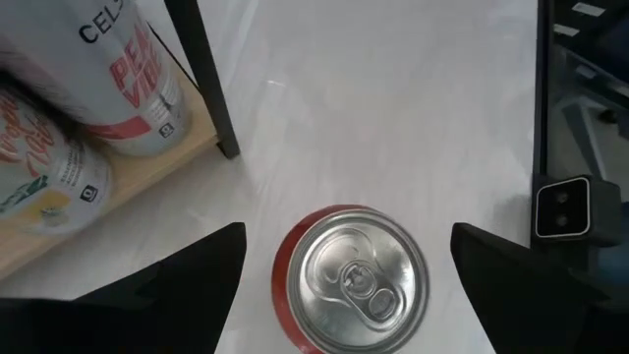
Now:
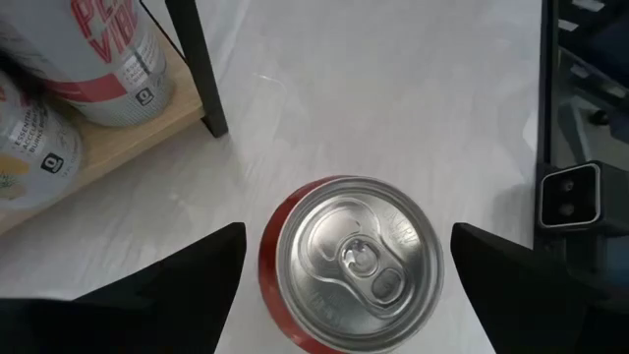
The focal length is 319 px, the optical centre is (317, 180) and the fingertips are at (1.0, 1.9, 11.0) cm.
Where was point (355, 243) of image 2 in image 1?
[354, 267]
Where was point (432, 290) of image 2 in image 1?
[422, 308]
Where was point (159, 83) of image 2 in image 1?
[179, 116]
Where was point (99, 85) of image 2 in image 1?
[128, 125]
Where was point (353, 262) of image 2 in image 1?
[352, 283]
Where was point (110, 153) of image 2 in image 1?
[136, 180]
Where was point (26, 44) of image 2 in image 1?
[73, 100]
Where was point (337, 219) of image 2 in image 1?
[339, 246]
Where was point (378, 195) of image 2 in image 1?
[376, 224]
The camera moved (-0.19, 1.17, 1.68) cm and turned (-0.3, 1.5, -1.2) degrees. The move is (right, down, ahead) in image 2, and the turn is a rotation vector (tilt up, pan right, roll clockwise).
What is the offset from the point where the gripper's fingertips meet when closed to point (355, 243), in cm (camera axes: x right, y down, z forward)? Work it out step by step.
Match in image 1: (354, 267)
Lens distortion: small
Without the rotation = (354, 267) rotated by (0.3, -1.5, 1.2) degrees = (344, 266)
Shift in y = 266 - 243 = 23 px
Pixels from centre = 266 - 180 = 86 px
Depth = (focal length * move down - pixels from centre * move ahead) / shift = (319 * 1.17 - 86 * 1.68) / 23 = (373.23 - 144.48) / 23 = 228.75 / 23 = 9.9 cm
Right of the camera = (x - centre x) * depth / focal length = (355 - 317) * 9.9 / 319 = 1.2 cm
Down from the camera = (y - centre y) * depth / focal length = (243 - 180) * 9.9 / 319 = 2.0 cm
Offset = (right, down, depth) - fingertips = (1.2, 2.0, 9.9) - (1.0, 1.9, 11.0) = (0.2, 0.1, -1.1) cm
Between the fingers? yes
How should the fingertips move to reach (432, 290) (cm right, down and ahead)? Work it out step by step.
Match in image 1: (422, 308)
Lens distortion: small
Without the rotation = (422, 308) rotated by (0.3, -1.5, 1.2) degrees = (410, 307)
Shift in x = 410 - 432 = -22 px
Pixels from centre = 410 - 317 = 93 px
Depth = (focal length * move right - pixels from centre * move ahead) / shift = (319 * (-0.19) - 93 * 1.68) / (-22) = (-60.61 - 156.24) / (-22) = -216.85 / (-22) = 9.9 cm
Right of the camera = (x - centre x) * depth / focal length = (432 - 317) * 9.9 / 319 = 3.6 cm
Down from the camera = (y - centre y) * depth / focal length = (290 - 180) * 9.9 / 319 = 3.4 cm
Offset = (right, down, depth) - fingertips = (3.6, 3.4, 9.9) - (1.0, 1.9, 11.0) = (2.6, 1.5, -1.1) cm
Between the fingers? maybe
